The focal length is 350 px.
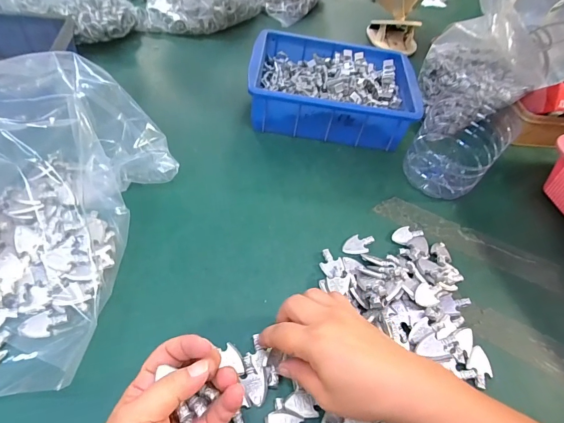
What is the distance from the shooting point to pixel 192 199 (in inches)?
16.66

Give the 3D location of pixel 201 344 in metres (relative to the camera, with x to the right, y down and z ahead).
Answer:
(-0.057, 0.094, 0.247)

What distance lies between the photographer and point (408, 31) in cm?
72.5

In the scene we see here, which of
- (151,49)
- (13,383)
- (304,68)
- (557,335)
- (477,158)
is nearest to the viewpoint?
(13,383)

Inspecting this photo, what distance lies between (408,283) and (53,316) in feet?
1.122

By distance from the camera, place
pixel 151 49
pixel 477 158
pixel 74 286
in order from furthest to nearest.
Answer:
pixel 151 49
pixel 477 158
pixel 74 286

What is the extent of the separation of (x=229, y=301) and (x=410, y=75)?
431 millimetres

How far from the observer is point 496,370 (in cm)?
34.1

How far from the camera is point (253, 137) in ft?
1.658

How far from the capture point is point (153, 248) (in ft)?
1.221

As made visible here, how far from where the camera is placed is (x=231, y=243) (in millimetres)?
393

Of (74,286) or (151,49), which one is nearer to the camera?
(74,286)

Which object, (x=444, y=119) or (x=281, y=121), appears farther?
(x=444, y=119)

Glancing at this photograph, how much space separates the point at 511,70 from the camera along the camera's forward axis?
0.549 m

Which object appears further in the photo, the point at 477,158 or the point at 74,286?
the point at 477,158

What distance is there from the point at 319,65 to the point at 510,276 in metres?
0.391

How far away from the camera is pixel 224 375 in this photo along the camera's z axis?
24.1cm

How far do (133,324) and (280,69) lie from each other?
0.418 m

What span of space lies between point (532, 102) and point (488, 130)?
157mm

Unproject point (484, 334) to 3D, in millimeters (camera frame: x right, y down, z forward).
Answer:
(211, 128, 363)

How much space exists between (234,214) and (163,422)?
238 millimetres

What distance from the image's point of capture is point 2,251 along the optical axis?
1.086ft

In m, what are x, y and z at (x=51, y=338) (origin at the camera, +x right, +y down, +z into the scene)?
(-0.202, 0.111, 0.305)
